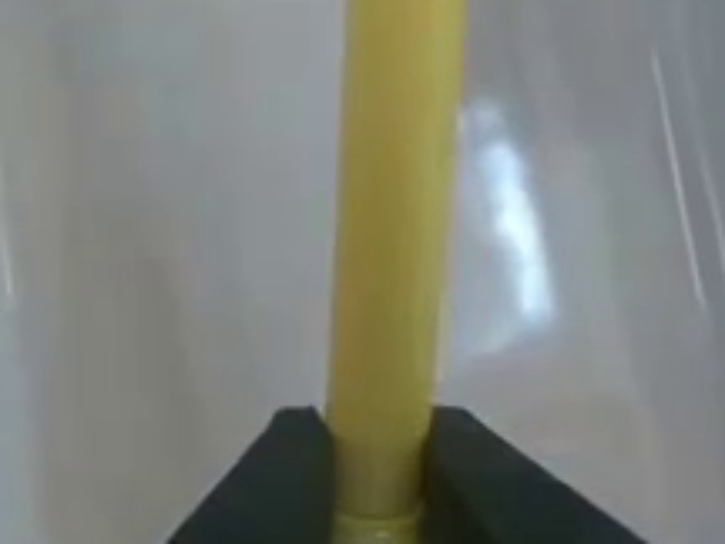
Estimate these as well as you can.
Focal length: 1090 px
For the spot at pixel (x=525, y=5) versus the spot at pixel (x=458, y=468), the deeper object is the spot at pixel (x=525, y=5).
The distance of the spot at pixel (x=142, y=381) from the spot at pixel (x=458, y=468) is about 0.09 m.
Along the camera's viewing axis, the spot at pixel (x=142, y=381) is 0.17 m out.
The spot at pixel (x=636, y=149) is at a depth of 0.18 m.
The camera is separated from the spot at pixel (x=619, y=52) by 0.18 m.
